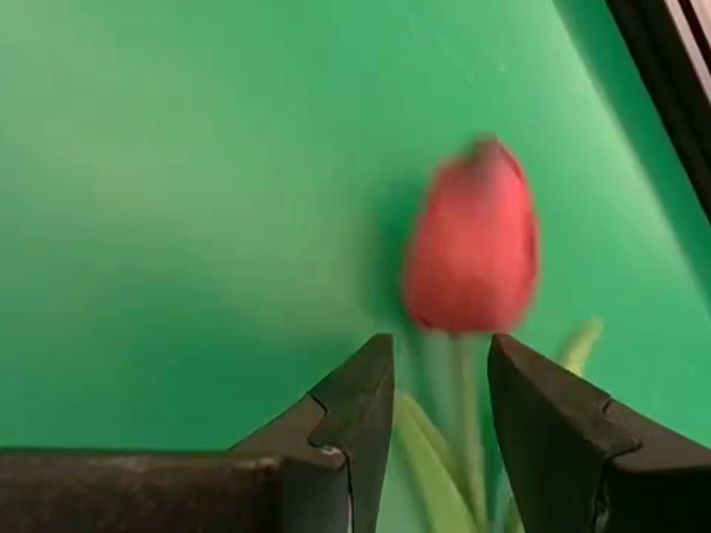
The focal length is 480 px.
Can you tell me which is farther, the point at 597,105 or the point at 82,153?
the point at 597,105

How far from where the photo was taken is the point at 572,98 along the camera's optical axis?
0.499 feet

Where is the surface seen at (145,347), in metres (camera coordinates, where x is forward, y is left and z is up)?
(0.108, 0.046, -0.018)

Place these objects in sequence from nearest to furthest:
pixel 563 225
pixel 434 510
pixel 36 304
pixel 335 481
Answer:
pixel 335 481, pixel 36 304, pixel 434 510, pixel 563 225

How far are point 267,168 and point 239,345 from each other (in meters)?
0.043

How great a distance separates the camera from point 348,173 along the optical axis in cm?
12.6

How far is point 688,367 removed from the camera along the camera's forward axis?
16.6 cm

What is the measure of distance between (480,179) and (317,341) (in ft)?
0.182

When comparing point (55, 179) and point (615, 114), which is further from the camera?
point (615, 114)

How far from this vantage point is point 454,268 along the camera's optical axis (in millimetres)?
111

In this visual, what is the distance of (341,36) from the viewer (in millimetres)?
127

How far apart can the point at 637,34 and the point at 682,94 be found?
1.04 inches

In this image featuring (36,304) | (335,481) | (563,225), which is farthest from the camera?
(563,225)

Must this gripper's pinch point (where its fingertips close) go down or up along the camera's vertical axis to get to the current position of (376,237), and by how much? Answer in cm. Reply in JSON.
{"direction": "up", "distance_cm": 2.8}

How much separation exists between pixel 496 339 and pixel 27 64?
0.373ft

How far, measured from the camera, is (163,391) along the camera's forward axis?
10.9 centimetres

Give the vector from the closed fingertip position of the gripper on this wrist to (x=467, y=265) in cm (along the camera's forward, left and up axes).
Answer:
(0.2, -1.0, 2.0)

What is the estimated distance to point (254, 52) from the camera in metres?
0.119

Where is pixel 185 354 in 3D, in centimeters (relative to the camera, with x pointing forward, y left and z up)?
(11.1, 3.8, -2.0)

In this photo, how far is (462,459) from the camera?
0.133 m

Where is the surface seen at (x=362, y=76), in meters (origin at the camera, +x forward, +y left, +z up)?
(0.128, -0.002, 0.051)

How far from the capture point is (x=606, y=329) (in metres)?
0.153

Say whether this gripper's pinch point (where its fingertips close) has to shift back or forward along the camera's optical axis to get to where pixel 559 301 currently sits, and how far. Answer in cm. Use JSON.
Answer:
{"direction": "forward", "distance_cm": 3.8}

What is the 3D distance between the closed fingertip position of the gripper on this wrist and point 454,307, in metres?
0.013

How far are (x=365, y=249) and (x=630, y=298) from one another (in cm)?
9.7

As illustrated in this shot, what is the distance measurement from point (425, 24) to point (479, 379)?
0.103 m
